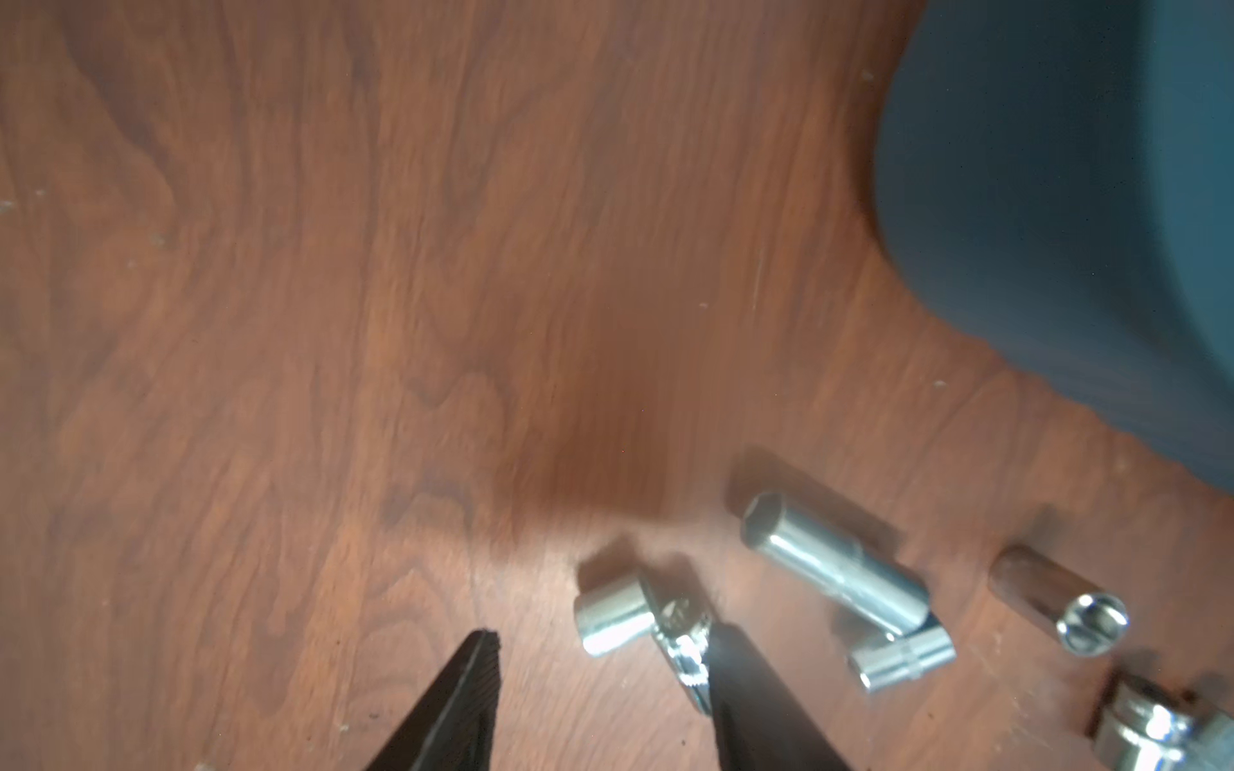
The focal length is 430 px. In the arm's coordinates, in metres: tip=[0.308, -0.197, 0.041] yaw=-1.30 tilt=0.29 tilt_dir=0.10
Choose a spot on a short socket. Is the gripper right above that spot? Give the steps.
Short socket: pixel (612, 618)
Where the gripper would land: (606, 576)
Offset right in the image ~ 0.001 m
Offset up in the image ~ -0.008 m
Image right, in the arm's axes = (cos(yaw), sin(yaw)) = (cos(-1.30), sin(-1.30)) = (0.267, -0.964)
Image up, in the arm's axes = (-sin(yaw), cos(yaw)) = (0.964, 0.267)
Move = offset right * image right + offset up * image up = 0.001 * (0.267, -0.964) + (-0.008) * (0.964, 0.267) = (-0.007, -0.003) m
Target = tip + move = (0.308, -0.197) + (-0.007, -0.003) = (0.301, -0.200) m
Length of the move = sqrt((-0.007)**2 + (-0.003)**2) = 0.008 m
Lined up (within 0.02 m)? 0.008 < 0.02, so yes
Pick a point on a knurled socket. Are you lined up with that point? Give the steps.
Knurled socket: pixel (682, 642)
Where the gripper would land: (606, 576)
Offset right in the image ~ 0.019 m
Offset up in the image ~ -0.015 m
Image right, in the arm's axes = (cos(yaw), sin(yaw)) = (cos(-1.30), sin(-1.30)) = (0.267, -0.964)
Image up, in the arm's axes = (-sin(yaw), cos(yaw)) = (0.964, 0.267)
Move = offset right * image right + offset up * image up = 0.019 * (0.267, -0.964) + (-0.015) * (0.964, 0.267) = (-0.009, -0.022) m
Target = tip + move = (0.308, -0.197) + (-0.009, -0.022) = (0.299, -0.219) m
Length of the move = sqrt((-0.009)**2 + (-0.022)**2) = 0.024 m
Lined up (within 0.02 m)? 0.024 >= 0.02, so no
